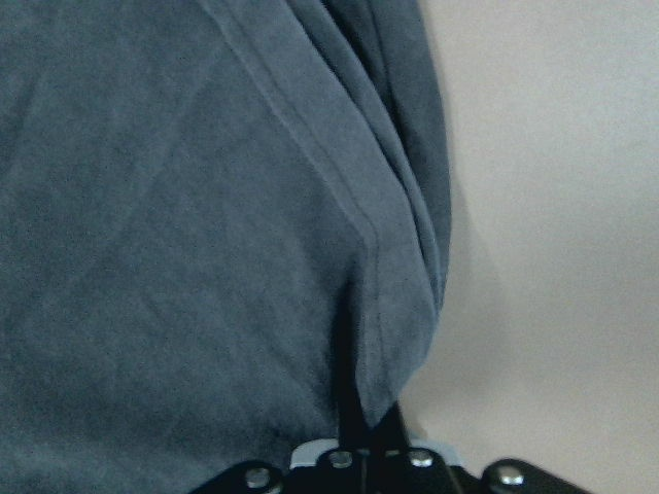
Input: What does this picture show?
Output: A dark blue-grey piece of fabric with a stitched edge lies folded on a pale surface, with a dark gripper at the bottom of the view.
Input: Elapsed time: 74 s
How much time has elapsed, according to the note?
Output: The elapsed time is 74 seconds.
Input: How far into the scene is the spot at <256, 291>, counting from the camera? Round it.
Output: About 15 centimetres.
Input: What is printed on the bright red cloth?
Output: The cloth isn't red but a dark blue-grey, and no print is visible on it.
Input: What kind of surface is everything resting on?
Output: A plain, pale surface
